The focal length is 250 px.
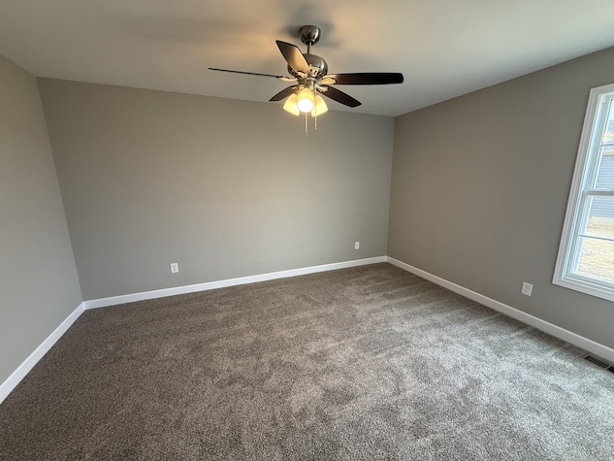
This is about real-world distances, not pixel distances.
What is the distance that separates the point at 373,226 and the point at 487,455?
321 cm

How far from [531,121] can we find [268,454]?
11.1 ft

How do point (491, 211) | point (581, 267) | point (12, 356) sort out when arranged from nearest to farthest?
point (12, 356) → point (581, 267) → point (491, 211)

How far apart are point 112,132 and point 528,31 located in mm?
3703

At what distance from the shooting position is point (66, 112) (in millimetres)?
2517

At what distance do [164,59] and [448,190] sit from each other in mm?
3361

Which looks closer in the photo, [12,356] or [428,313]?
[12,356]

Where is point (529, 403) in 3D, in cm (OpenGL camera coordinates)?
(145, -113, -164)

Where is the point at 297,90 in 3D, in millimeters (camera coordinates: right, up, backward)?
(-70, 1015, -1837)

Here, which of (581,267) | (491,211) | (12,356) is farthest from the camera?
(491,211)

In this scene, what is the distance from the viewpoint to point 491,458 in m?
1.31

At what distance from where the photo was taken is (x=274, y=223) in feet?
11.7

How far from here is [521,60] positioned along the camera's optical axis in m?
2.12

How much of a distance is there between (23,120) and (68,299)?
1.69 m

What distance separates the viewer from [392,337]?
2.35 meters

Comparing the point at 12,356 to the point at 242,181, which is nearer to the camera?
the point at 12,356

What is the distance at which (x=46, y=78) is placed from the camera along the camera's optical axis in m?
2.42

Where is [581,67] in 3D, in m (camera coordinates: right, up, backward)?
(2.24, 1.33, -2.05)

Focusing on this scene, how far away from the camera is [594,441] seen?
54.8 inches

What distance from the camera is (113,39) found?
1794mm

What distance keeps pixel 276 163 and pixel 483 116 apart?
2471 mm

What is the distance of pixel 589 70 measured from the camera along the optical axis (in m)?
2.01
